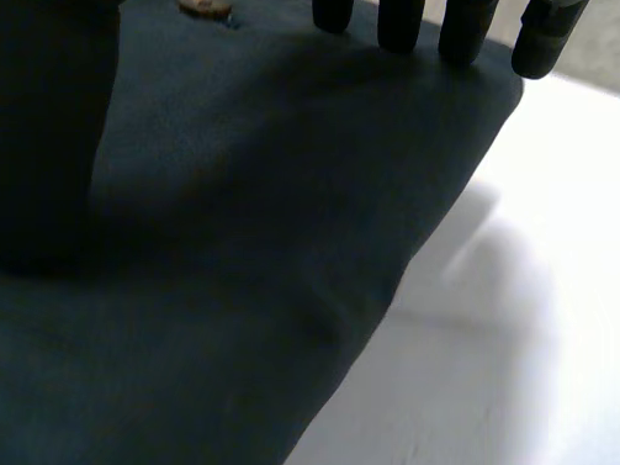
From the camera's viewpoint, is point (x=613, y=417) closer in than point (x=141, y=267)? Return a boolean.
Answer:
false
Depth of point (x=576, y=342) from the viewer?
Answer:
16.4 cm
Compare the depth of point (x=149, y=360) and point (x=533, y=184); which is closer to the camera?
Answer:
point (x=149, y=360)
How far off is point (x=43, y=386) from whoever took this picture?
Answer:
8.5 cm
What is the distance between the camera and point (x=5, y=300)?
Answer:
9.6 cm
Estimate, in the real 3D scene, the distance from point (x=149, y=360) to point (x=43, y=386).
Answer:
1.8 cm
